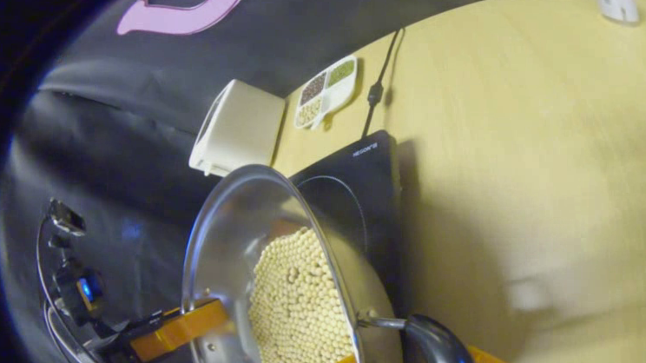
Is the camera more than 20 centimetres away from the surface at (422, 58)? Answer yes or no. Yes
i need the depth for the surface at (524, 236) 18.8 centimetres
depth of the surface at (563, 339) 12.3 centimetres
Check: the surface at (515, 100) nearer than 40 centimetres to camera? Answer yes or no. Yes
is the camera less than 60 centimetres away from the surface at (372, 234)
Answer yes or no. Yes
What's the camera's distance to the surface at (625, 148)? 13.6 centimetres
